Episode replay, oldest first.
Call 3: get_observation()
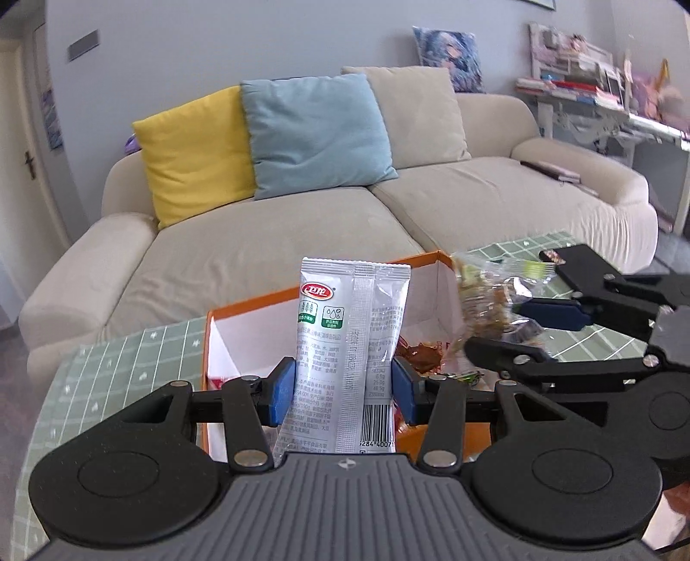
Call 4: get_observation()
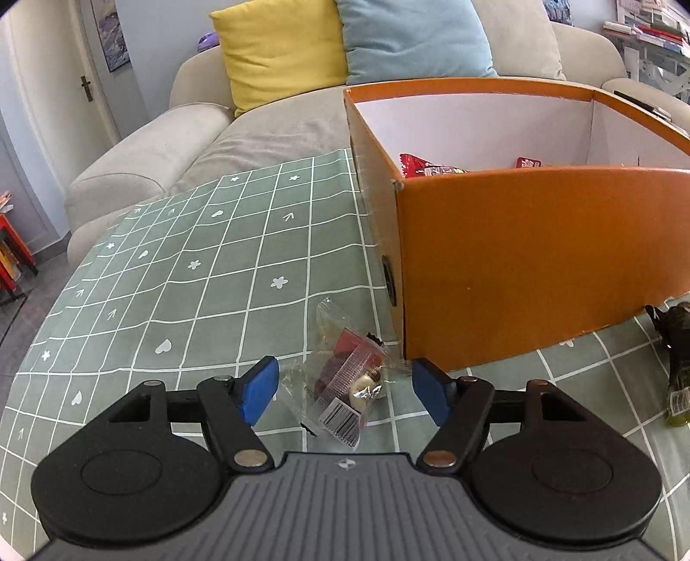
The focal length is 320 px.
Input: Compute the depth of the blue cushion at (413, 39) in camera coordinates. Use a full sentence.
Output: Measured from the camera, the blue cushion at (413, 39) is 687 mm away.
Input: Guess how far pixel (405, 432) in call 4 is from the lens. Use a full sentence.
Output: The range from the camera to pixel (405, 432) in call 4 is 150 mm.
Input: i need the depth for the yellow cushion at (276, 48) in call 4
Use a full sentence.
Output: Seen from the camera, the yellow cushion at (276, 48) in call 4 lies at a depth of 752 mm.
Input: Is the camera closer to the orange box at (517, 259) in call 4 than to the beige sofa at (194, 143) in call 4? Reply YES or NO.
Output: YES.
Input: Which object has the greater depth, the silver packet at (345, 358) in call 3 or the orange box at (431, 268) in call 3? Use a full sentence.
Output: Between the silver packet at (345, 358) in call 3 and the orange box at (431, 268) in call 3, the one lying at greater depth is the orange box.
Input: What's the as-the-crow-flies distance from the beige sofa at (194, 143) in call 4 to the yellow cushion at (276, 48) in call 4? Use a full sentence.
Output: Measured point to point, the beige sofa at (194, 143) in call 4 and the yellow cushion at (276, 48) in call 4 are 408 mm apart.
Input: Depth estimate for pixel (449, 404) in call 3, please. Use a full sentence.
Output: The depth of pixel (449, 404) in call 3 is 84 mm.
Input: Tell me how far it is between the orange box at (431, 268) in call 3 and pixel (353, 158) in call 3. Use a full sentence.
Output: Pixel (353, 158) in call 3 lies at a distance from the orange box at (431, 268) in call 3 of about 634 mm.
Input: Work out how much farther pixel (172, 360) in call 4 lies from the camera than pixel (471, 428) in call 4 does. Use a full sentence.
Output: Measured from the camera, pixel (172, 360) in call 4 sits behind pixel (471, 428) in call 4 by 138 mm.
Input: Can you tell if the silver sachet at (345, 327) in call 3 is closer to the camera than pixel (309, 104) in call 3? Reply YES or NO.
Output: YES.
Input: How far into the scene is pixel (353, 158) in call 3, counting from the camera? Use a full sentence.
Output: Along the camera's viewing axis, pixel (353, 158) in call 3 is 912 mm out.
